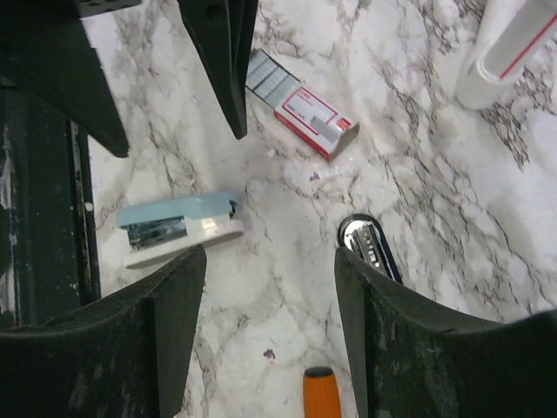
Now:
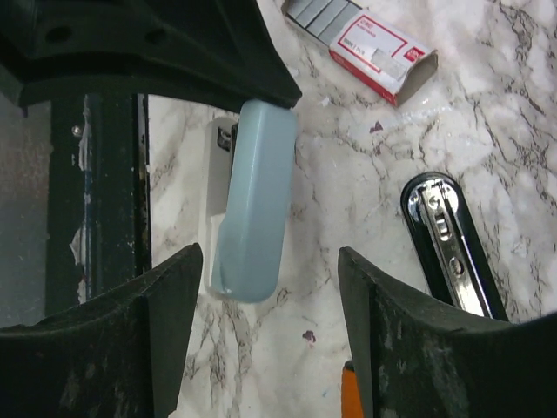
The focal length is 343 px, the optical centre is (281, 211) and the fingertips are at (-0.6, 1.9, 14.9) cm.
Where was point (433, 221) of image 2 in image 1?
[366, 252]
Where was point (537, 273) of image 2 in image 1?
[432, 285]
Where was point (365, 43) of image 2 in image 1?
[304, 110]
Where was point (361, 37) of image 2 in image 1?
[301, 104]
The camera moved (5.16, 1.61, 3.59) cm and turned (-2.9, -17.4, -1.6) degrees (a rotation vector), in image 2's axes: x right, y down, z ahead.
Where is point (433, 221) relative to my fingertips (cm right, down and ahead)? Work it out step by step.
In image 1: (366, 252)
Lens distortion: small
Corrected for the turn = (366, 252) rotated by (2.9, 17.4, 1.6) degrees = (488, 243)
Parallax in x = 488 - 433 = 55 px
Pixels from centre = 488 - 281 = 207 px
Depth = (focal length * move right - pixels from centre * move ahead) / parallax = (343 * 5.16 - 207 * 3.59) / 55 = (1769.88 - 743.13) / 55 = 1026.75 / 55 = 18.7 cm
Right of the camera = (x - centre x) * depth / focal length = (433 - 281) * 18.7 / 343 = 8.3 cm
Down from the camera = (y - centre y) * depth / focal length = (221 - 211) * 18.7 / 343 = 0.5 cm
Offset = (right, down, depth) - fingertips = (8.3, 0.5, 18.7) - (-0.6, 1.9, 14.9) = (8.9, -1.4, 3.8) cm
Between the fingers? no
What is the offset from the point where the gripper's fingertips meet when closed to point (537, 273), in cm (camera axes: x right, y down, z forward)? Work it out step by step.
In image 1: (432, 285)
Lens distortion: small
Corrected for the turn = (432, 285) rotated by (2.9, 17.4, 1.6) degrees = (575, 287)
Parallax in x = 575 - 537 = 38 px
Pixels from centre = 575 - 281 = 294 px
Depth = (focal length * move right - pixels from centre * move ahead) / parallax = (343 * 5.16 - 294 * 3.59) / 38 = (1769.88 - 1055.46) / 38 = 714.42 / 38 = 18.8 cm
Right of the camera: about 14.3 cm
Down from the camera: about 3.5 cm
Offset = (right, down, depth) - fingertips = (14.3, 3.5, 18.8) - (-0.6, 1.9, 14.9) = (14.9, 1.6, 3.9) cm
Between the fingers? no
